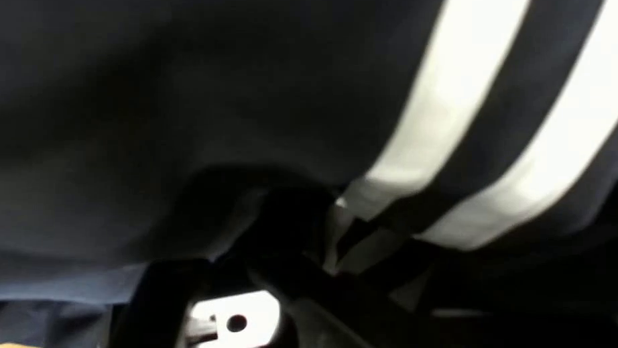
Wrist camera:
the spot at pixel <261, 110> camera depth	3.3 in.
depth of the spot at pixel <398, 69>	3.0 in.
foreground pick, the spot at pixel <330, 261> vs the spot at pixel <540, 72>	The spot at pixel <540, 72>.
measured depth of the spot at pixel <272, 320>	4.7 in.
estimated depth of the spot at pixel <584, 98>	3.0 in.
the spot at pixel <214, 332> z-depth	4.6 in.
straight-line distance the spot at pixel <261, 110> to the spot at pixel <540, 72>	1.8 in.
